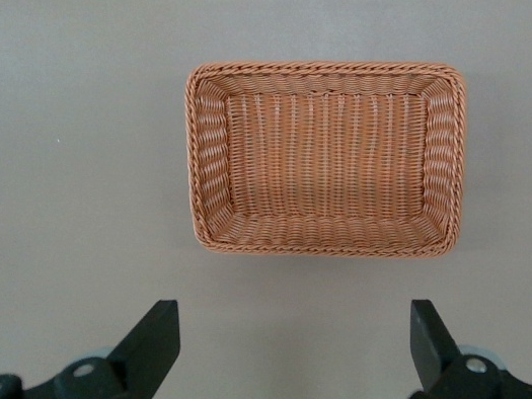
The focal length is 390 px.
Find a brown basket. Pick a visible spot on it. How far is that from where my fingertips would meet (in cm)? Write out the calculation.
Where the fingertips would meet: pixel (295, 308), depth ~ 16.4 cm
Brown basket: pixel (331, 158), depth ~ 54.9 cm
Ahead = object depth - fingertip depth = 54.9 - 16.4 = 38.5 cm
Right of the fingertips ~ 2.6 cm
Down from the fingertips ~ -6.5 cm
Straight-line distance = sqrt(ahead**2 + right**2 + down**2) = sqrt(38.5**2 + 2.6**2 + (-6.5)**2) = 39.1 cm
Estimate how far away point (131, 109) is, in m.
0.554
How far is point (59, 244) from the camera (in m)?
0.592
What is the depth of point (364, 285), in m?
0.579
